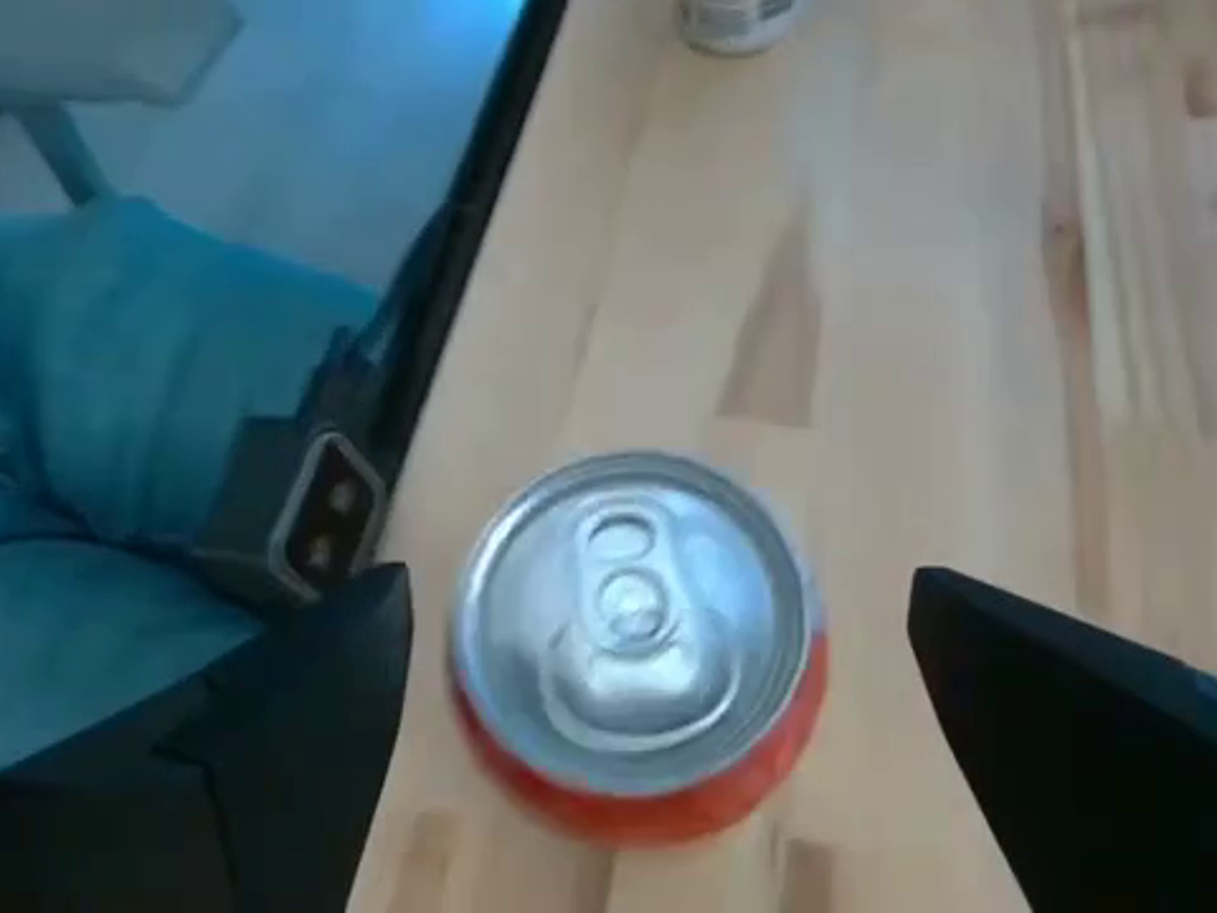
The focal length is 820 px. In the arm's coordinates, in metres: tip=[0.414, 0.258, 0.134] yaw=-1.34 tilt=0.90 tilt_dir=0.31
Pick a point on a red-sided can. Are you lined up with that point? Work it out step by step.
Red-sided can: pixel (642, 650)
Going straight down, the gripper lands at: (683, 644)
Offset right in the picture ~ -0.007 m
Offset up in the picture ~ -0.002 m
Picture right, in the arm's axes = (cos(yaw), sin(yaw)) = (cos(-1.34), sin(-1.34)) = (0.229, -0.973)
Picture up, in the arm's axes = (-sin(yaw), cos(yaw)) = (0.973, 0.229)
Move = offset right * picture right + offset up * picture up = -0.007 * (0.229, -0.973) + (-0.002) * (0.973, 0.229) = (-0.004, 0.006) m
Target = tip + move = (0.414, 0.258) + (-0.004, 0.006) = (0.410, 0.264) m
Length of the move = sqrt((-0.004)**2 + 0.006**2) = 0.007 m
Lined up (within 0.02 m)? 0.007 < 0.02, so yes
